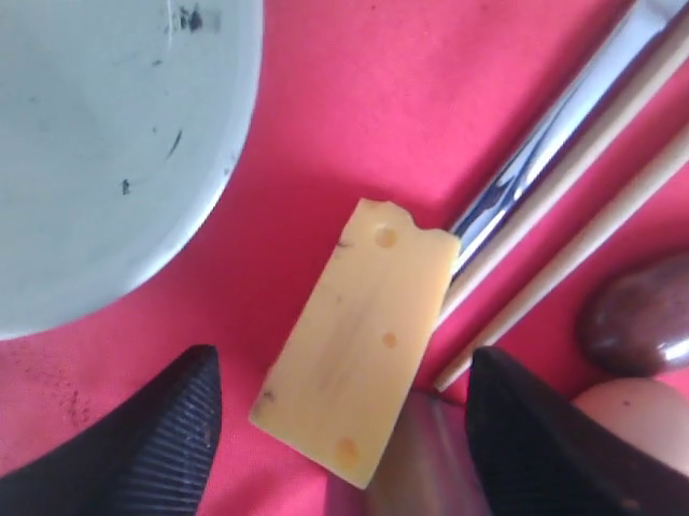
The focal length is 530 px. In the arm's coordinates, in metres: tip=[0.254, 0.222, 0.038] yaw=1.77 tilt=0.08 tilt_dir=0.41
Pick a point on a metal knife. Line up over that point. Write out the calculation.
Metal knife: pixel (506, 183)
Going straight down, the gripper lands at: (346, 338)
Offset right in the picture ≈ 0.045 m
Offset up in the picture ≈ 0.033 m
Picture right, in the arm's axes = (cos(yaw), sin(yaw)) = (cos(1.77), sin(1.77)) = (-0.198, 0.980)
Picture up, in the arm's axes = (-sin(yaw), cos(yaw)) = (-0.980, -0.198)
Move = offset right * picture right + offset up * picture up = 0.045 * (-0.198, 0.980) + 0.033 * (-0.980, -0.198) = (-0.041, 0.038) m
New position = tip + move = (0.254, 0.222) + (-0.041, 0.038) = (0.213, 0.260) m
Distance to move = sqrt((-0.041)^2 + 0.038^2) = 0.056 m
Lined up already (within 0.02 m)? 0.056 >= 0.02, so no
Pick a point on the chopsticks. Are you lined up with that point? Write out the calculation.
Chopsticks: pixel (581, 166)
Going straight down, the gripper lands at: (346, 338)
Offset right in the picture ≈ 0.066 m
Offset up in the picture ≈ 0.038 m
Picture right, in the arm's axes = (cos(yaw), sin(yaw)) = (cos(1.77), sin(1.77)) = (-0.198, 0.980)
Picture up, in the arm's axes = (-sin(yaw), cos(yaw)) = (-0.980, -0.198)
Move = offset right * picture right + offset up * picture up = 0.066 * (-0.198, 0.980) + 0.038 * (-0.980, -0.198) = (-0.050, 0.057) m
New position = tip + move = (0.254, 0.222) + (-0.050, 0.057) = (0.204, 0.279) m
Distance to move = sqrt((-0.050)^2 + 0.057^2) = 0.076 m
Lined up (within 0.02 m)? 0.076 >= 0.02, so no
